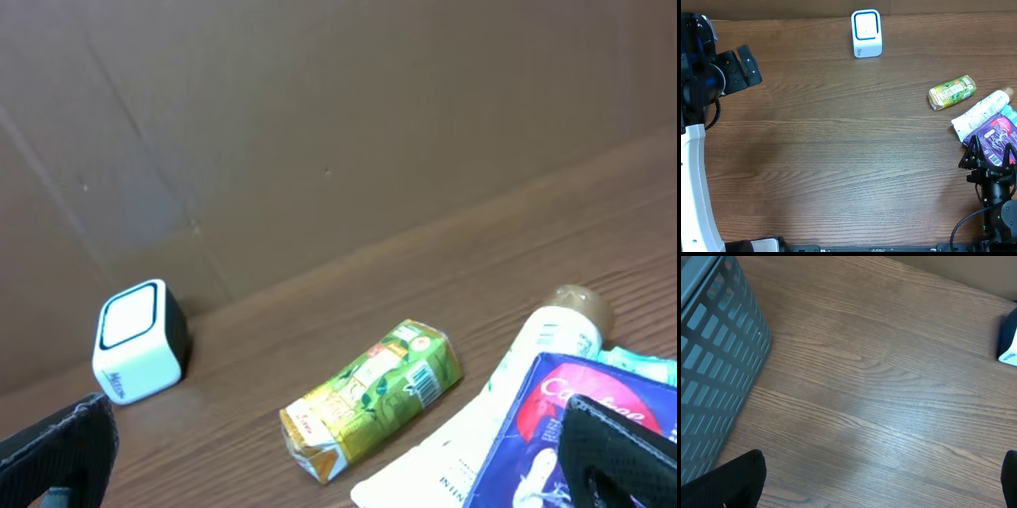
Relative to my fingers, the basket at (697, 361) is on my left.
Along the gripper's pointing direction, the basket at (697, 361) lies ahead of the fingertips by 15.5 cm.
